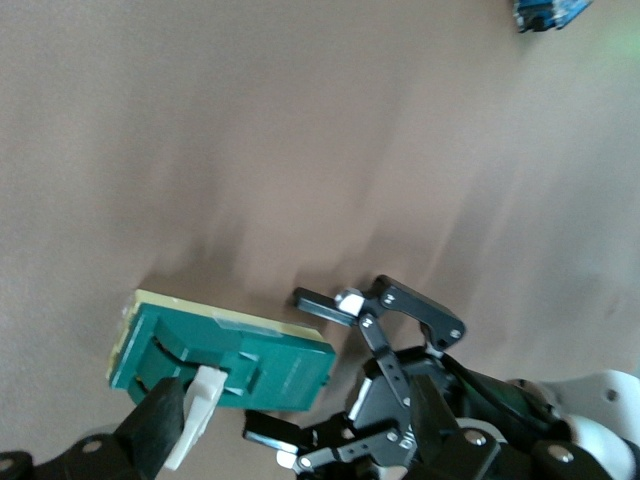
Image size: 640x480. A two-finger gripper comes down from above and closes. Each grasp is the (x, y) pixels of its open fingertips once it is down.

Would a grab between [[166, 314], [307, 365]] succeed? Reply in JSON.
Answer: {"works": false, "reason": "slips"}

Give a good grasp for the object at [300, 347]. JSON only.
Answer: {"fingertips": [[230, 412], [264, 292]]}

